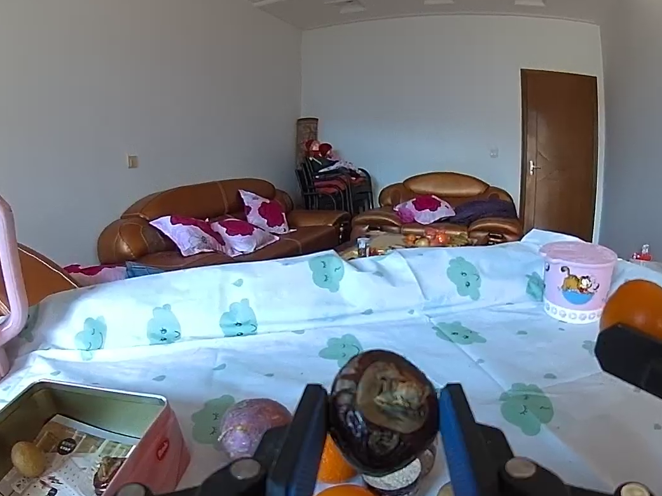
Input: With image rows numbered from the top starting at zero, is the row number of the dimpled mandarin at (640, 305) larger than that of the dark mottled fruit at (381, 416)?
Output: no
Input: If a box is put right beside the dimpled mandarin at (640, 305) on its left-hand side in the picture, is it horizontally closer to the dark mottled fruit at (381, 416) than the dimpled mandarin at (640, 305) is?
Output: yes
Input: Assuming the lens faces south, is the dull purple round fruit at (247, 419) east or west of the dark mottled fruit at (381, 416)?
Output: east
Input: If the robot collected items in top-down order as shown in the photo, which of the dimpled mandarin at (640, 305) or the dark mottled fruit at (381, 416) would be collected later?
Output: the dark mottled fruit
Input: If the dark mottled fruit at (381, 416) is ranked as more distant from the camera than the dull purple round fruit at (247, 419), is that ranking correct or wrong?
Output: wrong
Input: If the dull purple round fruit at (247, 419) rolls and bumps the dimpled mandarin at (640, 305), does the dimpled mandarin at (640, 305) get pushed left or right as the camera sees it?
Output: right
